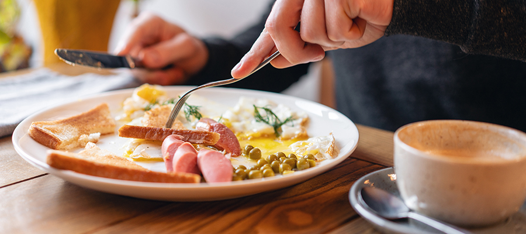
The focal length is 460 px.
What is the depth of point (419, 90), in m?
0.599
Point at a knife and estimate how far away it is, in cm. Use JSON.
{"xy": [96, 59], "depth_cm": 52.3}
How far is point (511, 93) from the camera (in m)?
0.543
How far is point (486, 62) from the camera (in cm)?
54.9
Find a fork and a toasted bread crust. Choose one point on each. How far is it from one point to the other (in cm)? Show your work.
Fork: pixel (212, 85), depth: about 39.5 cm
Toasted bread crust: pixel (112, 167), depth: about 29.1 cm
Gap in the image plane: about 7.8 cm
Depth gap = 39.5 - 29.1 = 10.4 cm
Distance = sqrt(gap in the image plane^2 + depth gap^2) = sqrt(7.8^2 + 10.4^2) = 13.0 cm
